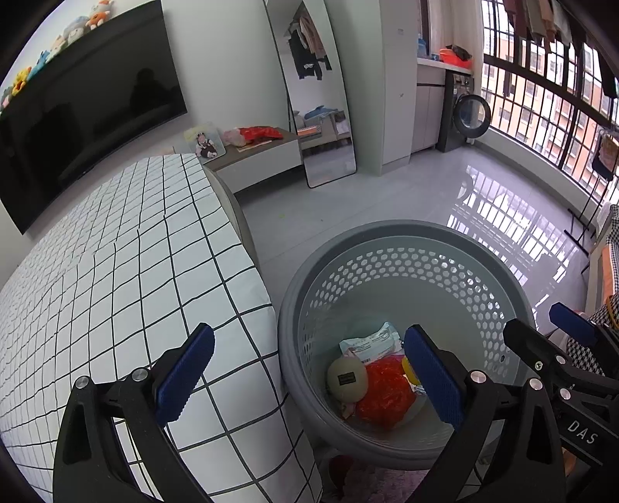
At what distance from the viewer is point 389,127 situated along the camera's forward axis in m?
1.36

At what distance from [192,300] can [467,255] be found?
0.31 meters

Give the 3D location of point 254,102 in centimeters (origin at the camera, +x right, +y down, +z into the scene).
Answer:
(-34.5, -97.7, 121.9)

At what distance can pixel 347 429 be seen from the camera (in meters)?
0.13

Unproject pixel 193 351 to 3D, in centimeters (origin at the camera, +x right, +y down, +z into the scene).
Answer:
(-4.7, 3.7, 8.2)

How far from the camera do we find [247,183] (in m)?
1.34

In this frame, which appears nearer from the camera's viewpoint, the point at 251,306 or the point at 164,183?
the point at 251,306

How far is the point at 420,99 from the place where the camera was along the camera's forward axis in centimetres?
138.3

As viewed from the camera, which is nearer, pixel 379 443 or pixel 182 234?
pixel 379 443

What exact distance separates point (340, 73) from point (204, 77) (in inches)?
33.91

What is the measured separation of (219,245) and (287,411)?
0.556 ft

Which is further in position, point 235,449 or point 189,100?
point 189,100

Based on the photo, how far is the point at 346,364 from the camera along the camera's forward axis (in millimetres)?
335

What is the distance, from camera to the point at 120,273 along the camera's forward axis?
0.741ft

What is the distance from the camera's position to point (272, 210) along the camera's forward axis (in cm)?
144.8

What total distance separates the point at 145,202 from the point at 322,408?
401 mm

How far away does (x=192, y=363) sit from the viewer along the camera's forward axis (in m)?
0.08
